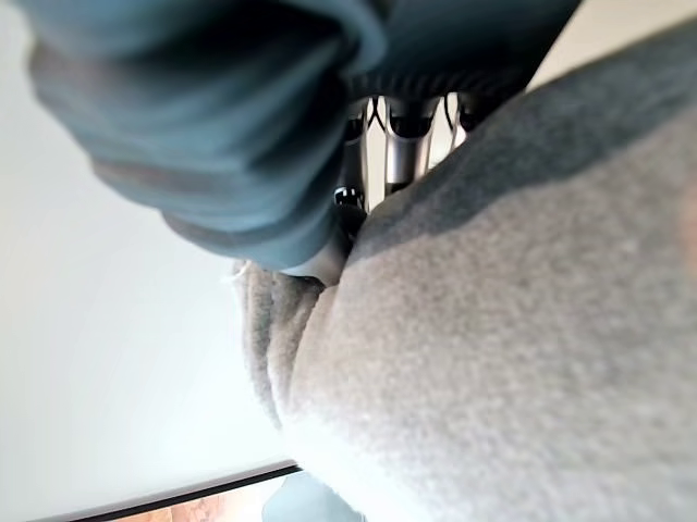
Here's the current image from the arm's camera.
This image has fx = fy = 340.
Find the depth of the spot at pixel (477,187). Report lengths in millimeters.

65 millimeters.

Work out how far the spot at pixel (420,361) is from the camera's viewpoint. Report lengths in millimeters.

65 millimeters.

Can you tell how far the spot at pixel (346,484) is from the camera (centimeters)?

8.1 centimeters.

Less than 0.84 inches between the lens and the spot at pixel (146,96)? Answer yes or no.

No.

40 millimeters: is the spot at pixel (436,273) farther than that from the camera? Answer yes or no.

Yes.

